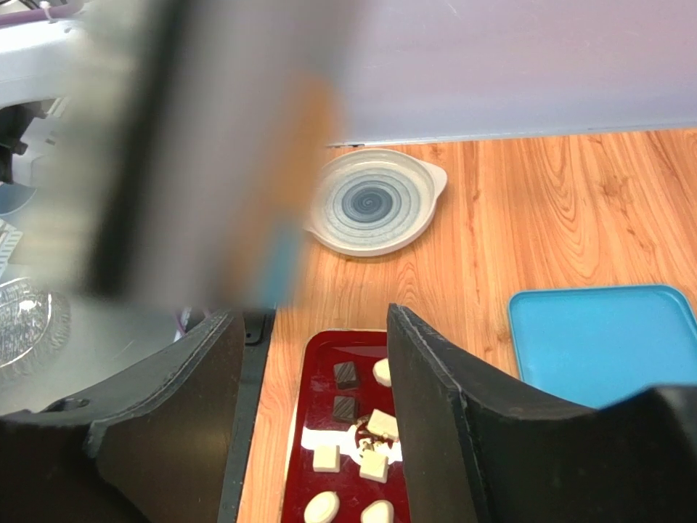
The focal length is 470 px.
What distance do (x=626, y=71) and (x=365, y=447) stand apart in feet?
2.022

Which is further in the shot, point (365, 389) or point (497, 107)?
point (497, 107)

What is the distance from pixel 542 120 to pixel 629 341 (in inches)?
14.75

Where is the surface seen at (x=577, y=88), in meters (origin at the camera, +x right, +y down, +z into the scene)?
(0.332, -0.252, 0.702)

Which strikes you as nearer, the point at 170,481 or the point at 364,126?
the point at 170,481

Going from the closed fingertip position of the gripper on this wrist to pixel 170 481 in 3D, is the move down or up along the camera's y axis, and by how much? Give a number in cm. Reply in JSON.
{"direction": "down", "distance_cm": 2.0}

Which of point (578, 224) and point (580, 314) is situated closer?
point (580, 314)

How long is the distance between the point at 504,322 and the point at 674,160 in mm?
340

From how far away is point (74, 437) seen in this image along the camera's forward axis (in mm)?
46

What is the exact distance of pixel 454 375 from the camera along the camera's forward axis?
0.087 m

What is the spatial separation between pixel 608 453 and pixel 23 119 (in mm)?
519

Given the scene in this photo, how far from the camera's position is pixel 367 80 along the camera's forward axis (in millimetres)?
716

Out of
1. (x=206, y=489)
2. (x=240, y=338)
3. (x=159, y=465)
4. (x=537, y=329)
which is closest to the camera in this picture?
(x=159, y=465)

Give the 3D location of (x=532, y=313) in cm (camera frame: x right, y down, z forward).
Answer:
(21.0, 6.0, 55.4)

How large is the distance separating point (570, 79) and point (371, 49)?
0.947ft

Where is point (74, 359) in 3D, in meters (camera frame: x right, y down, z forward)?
(-0.371, 0.132, 0.606)

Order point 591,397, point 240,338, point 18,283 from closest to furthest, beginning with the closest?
1. point 240,338
2. point 591,397
3. point 18,283

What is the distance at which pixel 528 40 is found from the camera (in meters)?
0.647

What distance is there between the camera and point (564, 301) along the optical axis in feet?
1.824

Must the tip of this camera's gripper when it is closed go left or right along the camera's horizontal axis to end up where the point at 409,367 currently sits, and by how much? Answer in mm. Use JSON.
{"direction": "right", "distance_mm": 25}

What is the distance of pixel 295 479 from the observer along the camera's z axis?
48.1cm

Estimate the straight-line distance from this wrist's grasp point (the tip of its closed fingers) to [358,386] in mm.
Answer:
402

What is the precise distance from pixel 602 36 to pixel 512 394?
715 mm

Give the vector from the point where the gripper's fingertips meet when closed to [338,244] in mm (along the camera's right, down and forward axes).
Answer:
(-3, -40, 481)

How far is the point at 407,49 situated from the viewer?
0.669 metres

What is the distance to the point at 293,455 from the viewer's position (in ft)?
1.618

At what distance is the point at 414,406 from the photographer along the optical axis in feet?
0.344
